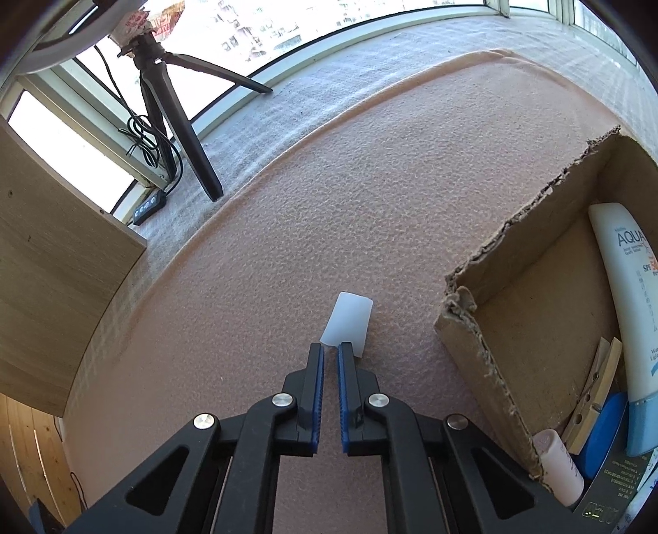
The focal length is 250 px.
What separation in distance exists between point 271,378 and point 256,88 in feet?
1.07

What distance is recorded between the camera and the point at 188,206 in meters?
0.23

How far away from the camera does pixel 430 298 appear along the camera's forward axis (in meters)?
0.12

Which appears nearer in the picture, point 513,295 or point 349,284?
point 513,295

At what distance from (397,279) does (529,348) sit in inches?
3.08

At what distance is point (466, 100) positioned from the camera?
15.2 cm

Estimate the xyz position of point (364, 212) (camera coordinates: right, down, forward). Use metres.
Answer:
(0.021, -0.044, 0.148)

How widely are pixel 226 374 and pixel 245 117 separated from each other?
0.952 feet

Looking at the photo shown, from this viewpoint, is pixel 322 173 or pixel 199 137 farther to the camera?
pixel 199 137

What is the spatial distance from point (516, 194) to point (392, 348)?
0.12 meters

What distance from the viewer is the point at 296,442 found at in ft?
0.21

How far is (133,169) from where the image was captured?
0.23 m

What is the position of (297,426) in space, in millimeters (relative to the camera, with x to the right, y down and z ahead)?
(-10, 45, 71)

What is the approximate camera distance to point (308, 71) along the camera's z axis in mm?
256

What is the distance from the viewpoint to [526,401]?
83 millimetres

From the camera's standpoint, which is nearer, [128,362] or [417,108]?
[417,108]

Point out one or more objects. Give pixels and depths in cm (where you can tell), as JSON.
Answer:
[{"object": "white AQUA tube", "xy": [625, 295]}, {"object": "wooden clothespin", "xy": [596, 386]}, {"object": "power strip", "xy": [150, 204], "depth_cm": 24.7}, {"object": "small white translucent cap", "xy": [347, 322], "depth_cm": 12.3}, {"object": "cardboard box", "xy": [485, 365], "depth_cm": 4.9}, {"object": "black tripod", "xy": [181, 119], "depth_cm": 15.8}]

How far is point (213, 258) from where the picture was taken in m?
0.18
